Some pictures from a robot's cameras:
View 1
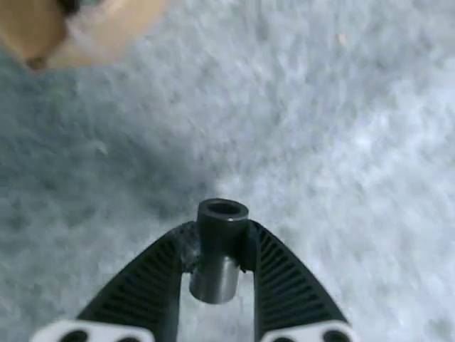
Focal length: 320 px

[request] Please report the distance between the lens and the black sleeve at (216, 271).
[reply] I'd estimate 11.6 cm.
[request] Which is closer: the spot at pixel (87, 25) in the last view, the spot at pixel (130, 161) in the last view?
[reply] Closer: the spot at pixel (87, 25) in the last view
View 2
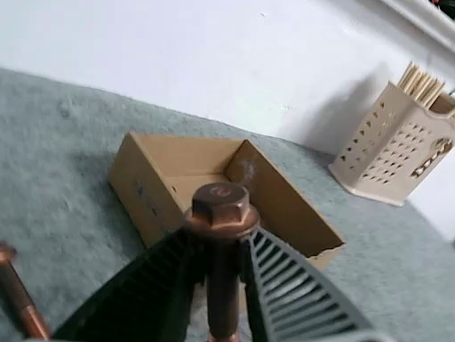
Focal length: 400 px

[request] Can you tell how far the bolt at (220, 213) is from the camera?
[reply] Its depth is about 11.2 cm.
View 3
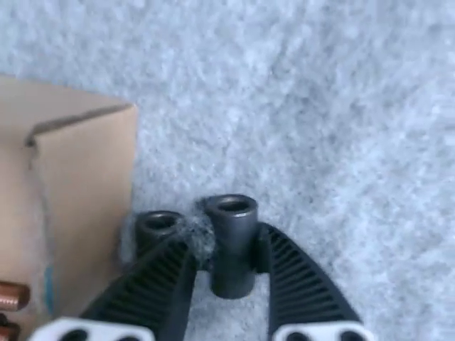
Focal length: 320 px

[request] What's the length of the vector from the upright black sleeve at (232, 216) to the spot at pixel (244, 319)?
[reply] It's about 6.2 cm.
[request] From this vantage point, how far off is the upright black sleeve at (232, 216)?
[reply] I'd estimate 10.8 cm.
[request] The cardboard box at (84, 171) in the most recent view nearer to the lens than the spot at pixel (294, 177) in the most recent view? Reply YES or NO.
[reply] YES
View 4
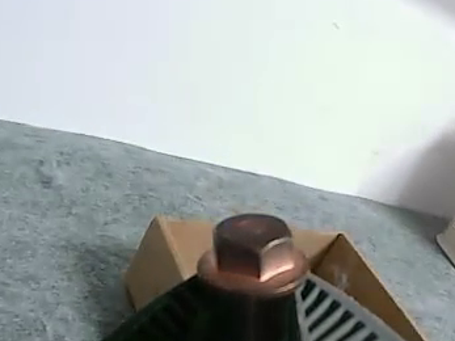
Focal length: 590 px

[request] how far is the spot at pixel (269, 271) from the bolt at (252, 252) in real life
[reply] Somewhere around 0.5 cm.
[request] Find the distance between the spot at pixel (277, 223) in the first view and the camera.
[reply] Depth: 15.9 cm.
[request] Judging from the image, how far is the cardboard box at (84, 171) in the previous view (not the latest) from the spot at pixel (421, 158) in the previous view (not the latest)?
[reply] I get 11.3 cm.
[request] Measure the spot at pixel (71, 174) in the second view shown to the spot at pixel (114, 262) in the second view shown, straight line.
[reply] The distance is about 10.1 cm.
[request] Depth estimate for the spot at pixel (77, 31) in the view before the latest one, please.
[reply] Around 12.3 cm.
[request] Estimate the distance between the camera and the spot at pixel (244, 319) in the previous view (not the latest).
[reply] It's 14.4 cm away.
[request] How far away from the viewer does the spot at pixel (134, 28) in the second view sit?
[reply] 47.6 cm.
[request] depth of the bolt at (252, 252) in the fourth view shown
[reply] Roughly 11.2 cm.
